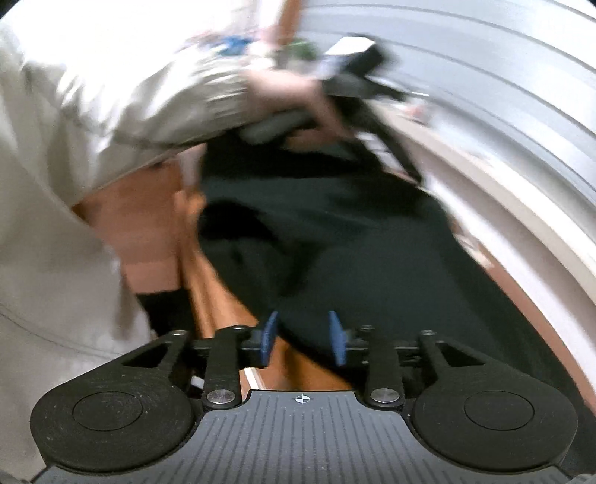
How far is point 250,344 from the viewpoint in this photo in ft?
0.30

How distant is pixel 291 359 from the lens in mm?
172

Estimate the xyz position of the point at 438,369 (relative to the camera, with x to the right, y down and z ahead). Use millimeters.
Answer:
(37, 31, 65)

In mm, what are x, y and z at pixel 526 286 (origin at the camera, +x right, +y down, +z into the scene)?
(362, 48, 342)

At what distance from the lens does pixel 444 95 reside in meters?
0.47

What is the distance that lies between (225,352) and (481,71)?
62.2cm

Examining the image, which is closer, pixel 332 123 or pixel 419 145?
pixel 332 123

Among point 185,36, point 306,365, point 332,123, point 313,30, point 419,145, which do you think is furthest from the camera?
point 185,36

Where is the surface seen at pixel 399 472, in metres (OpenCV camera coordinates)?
(0.016, 0.036, 0.034)

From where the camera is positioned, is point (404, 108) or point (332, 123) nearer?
point (332, 123)

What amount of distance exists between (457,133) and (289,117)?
406 millimetres

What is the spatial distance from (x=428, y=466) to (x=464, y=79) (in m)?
0.63

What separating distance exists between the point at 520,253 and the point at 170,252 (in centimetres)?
122.8

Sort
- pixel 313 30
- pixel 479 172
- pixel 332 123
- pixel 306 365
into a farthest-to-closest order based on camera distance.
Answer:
pixel 313 30
pixel 479 172
pixel 332 123
pixel 306 365

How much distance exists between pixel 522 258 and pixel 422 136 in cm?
27.1

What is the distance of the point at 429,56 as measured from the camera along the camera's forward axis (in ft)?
1.51

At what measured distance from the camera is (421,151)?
1.581ft

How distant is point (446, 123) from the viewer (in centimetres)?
47.8

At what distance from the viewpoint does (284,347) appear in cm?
17.6

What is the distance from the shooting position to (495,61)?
338 millimetres

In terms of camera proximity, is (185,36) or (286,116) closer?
(286,116)

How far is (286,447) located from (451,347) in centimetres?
6.4

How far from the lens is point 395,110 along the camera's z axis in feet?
1.54
